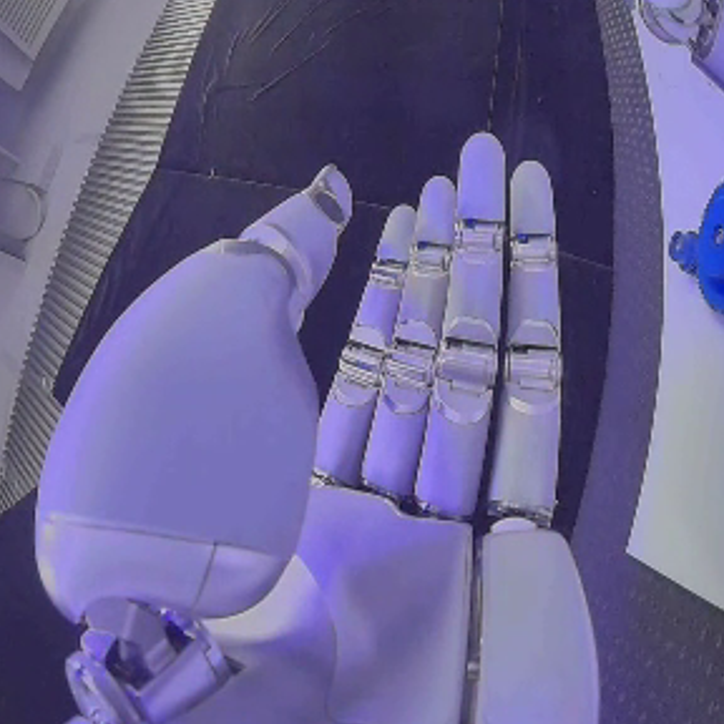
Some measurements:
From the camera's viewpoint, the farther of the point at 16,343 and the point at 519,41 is the point at 16,343.
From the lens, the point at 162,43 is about 95.3 cm away.
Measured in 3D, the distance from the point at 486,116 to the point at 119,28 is 168.6 cm.
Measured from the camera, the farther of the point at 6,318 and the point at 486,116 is the point at 6,318.
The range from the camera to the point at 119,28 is 101.1 cm.
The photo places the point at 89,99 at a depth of 103.5 cm.
